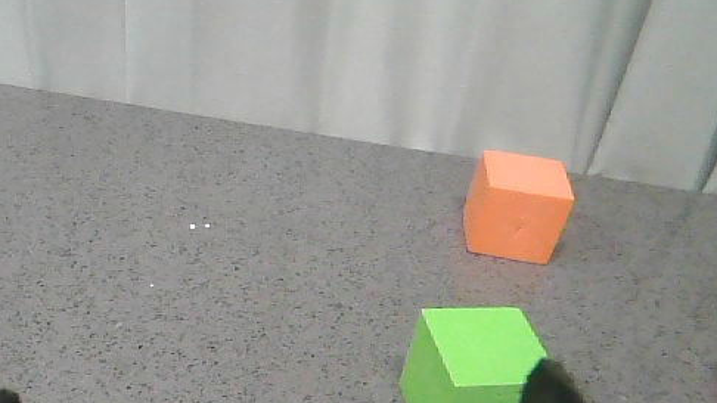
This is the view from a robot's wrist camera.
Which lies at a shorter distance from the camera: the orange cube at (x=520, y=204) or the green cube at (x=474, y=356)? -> Pretty sure it's the green cube.
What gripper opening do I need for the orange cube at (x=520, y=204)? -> The orange cube at (x=520, y=204): about 7.8 cm.
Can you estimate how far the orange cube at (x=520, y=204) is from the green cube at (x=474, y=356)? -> They're about 19.2 cm apart.
